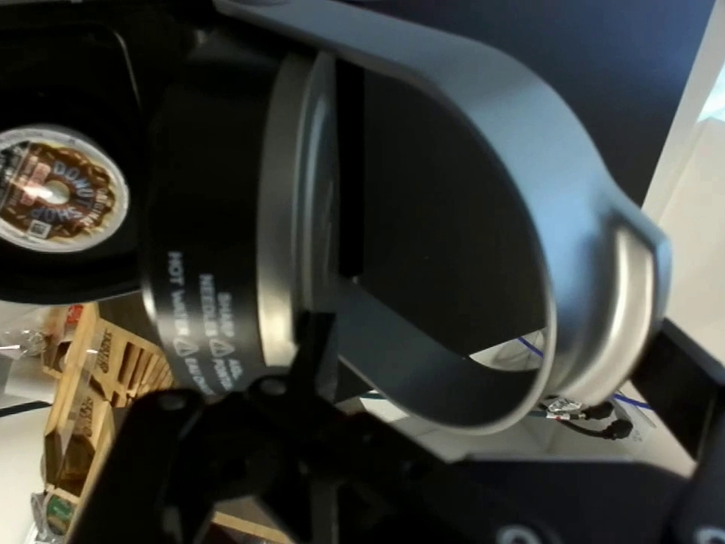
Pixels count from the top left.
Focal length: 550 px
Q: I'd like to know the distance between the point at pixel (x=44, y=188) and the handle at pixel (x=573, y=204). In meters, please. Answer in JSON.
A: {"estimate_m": 0.178}
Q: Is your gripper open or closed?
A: Open
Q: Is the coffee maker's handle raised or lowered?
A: The coffee maker's handle is raised, with the machine open.
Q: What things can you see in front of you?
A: Coffee maker, coffee pod, wooden organizer, cables
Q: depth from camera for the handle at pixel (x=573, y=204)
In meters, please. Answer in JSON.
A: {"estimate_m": 0.126}
